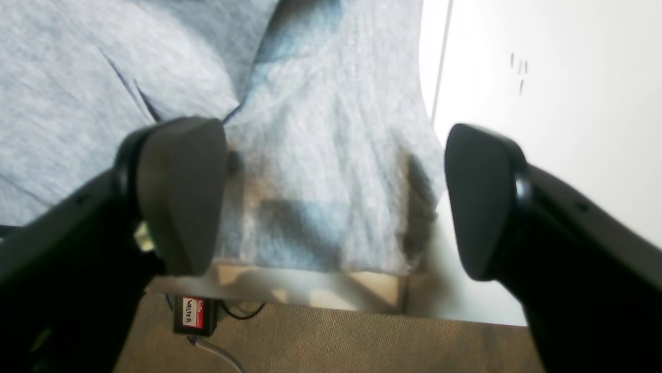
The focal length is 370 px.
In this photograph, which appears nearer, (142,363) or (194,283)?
(194,283)

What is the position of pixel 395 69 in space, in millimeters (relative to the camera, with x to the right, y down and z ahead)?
(27, -50, 154)

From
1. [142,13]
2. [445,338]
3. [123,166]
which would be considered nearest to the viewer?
[123,166]

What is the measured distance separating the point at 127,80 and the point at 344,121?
84 mm

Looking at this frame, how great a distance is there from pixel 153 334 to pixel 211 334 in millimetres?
157

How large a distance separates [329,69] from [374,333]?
96.3cm

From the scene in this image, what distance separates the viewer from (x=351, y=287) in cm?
17.6

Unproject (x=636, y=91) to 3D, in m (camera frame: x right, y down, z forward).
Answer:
(0.138, -0.043, 0.162)

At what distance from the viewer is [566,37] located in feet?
0.512

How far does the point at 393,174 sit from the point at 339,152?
0.027 meters

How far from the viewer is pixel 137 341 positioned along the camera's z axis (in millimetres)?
989

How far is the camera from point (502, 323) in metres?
0.181

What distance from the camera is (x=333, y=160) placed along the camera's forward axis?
0.150m

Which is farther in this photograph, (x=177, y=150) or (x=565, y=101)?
(x=565, y=101)

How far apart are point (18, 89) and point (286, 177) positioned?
0.351ft

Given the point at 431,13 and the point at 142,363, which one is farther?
the point at 142,363

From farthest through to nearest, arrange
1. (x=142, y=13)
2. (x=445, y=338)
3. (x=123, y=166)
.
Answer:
1. (x=445, y=338)
2. (x=142, y=13)
3. (x=123, y=166)

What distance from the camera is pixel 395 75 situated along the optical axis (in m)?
0.154

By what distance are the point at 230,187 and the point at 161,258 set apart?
0.276 ft

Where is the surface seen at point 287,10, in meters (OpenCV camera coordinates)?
(-0.018, -0.071, 0.145)

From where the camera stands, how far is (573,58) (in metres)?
0.158

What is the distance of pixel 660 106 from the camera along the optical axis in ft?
0.537

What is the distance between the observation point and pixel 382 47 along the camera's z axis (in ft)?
0.496
